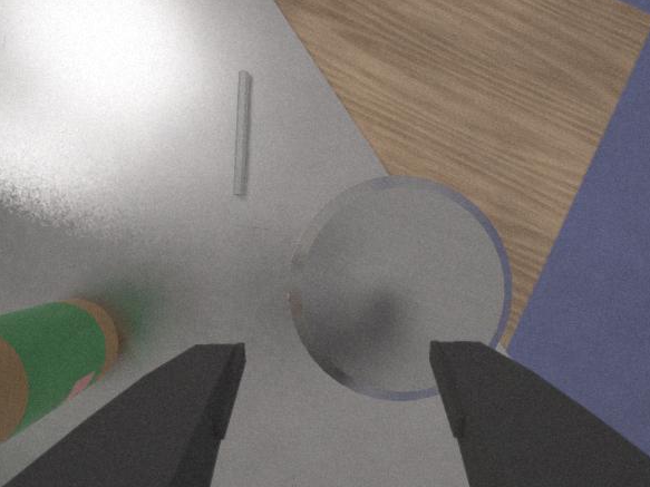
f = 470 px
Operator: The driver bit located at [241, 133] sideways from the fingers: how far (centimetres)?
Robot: Left 5.0 centimetres
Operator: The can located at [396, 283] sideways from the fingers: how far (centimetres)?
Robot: Right 1.7 centimetres
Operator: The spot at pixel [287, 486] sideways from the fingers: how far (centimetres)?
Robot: Left 2.5 centimetres
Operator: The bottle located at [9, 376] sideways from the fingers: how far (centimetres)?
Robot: Left 11.3 centimetres
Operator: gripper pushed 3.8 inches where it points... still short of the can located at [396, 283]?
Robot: No
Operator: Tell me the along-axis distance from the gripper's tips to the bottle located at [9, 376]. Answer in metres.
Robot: 0.059 metres
